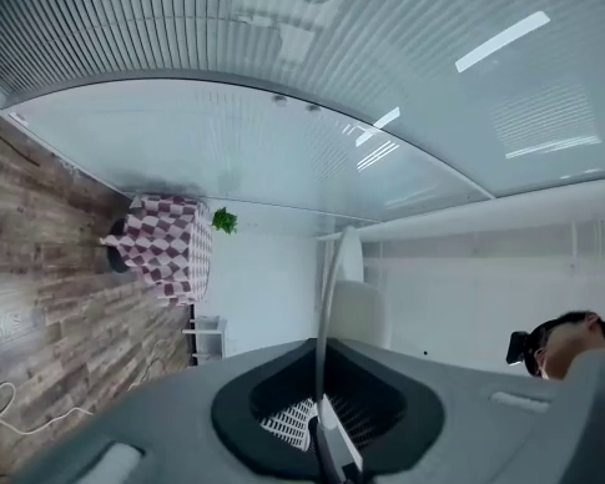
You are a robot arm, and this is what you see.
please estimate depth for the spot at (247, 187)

I'd estimate 117.6 cm.

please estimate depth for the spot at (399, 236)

I'd estimate 267.4 cm.

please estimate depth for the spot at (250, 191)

I'd estimate 123.9 cm.

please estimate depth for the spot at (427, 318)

I'd estimate 221.8 cm.

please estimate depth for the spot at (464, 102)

I'd estimate 33.0 cm.

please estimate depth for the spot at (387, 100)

I'd estimate 41.1 cm.

